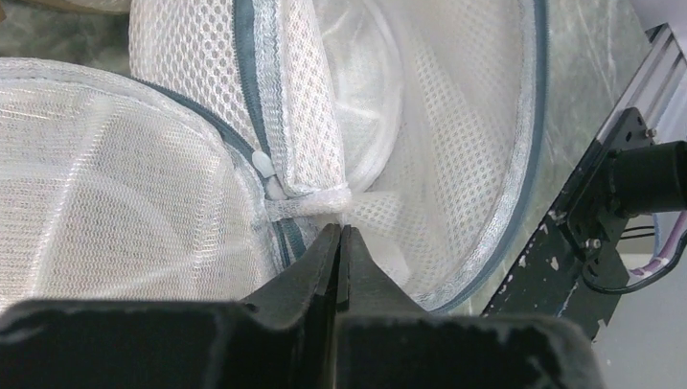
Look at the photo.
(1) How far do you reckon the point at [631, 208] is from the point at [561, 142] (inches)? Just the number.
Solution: 3.7
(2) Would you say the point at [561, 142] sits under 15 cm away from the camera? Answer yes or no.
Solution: no
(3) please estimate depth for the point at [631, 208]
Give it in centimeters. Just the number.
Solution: 37.6
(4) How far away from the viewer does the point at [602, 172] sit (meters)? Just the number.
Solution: 0.381
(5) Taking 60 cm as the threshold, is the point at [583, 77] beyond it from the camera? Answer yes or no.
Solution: no
